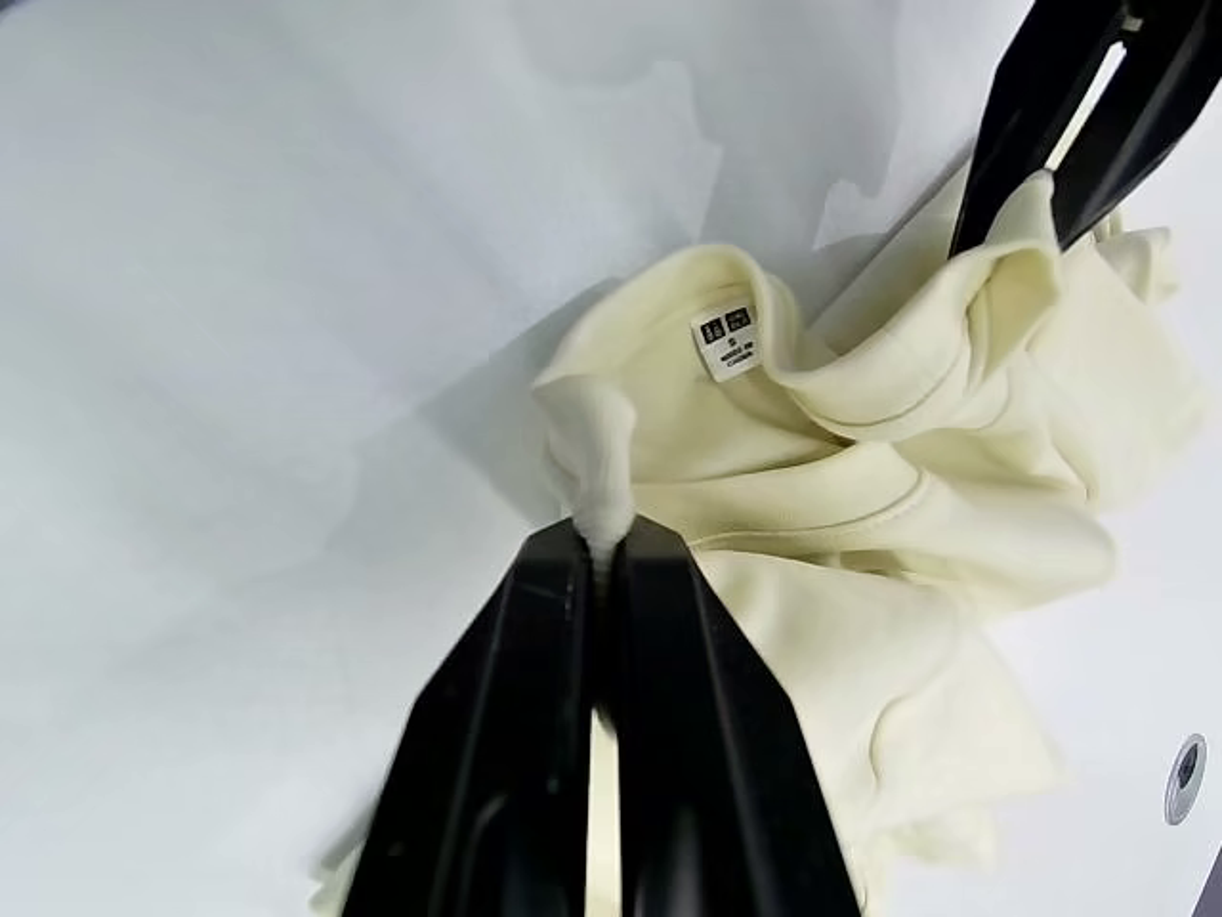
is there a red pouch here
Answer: no
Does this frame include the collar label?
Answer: yes
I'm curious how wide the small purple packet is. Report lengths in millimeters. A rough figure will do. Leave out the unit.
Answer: not in this picture
